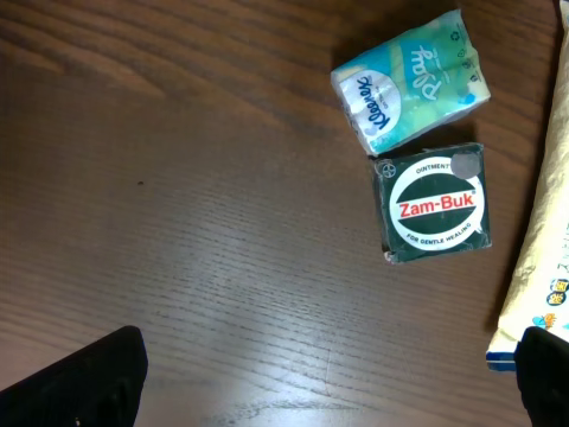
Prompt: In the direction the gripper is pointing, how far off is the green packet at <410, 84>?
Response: Around 5.6 in forward.

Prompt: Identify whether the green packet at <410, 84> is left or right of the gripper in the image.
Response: Right, I think.

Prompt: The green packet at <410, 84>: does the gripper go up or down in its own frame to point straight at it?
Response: Move the gripper up.

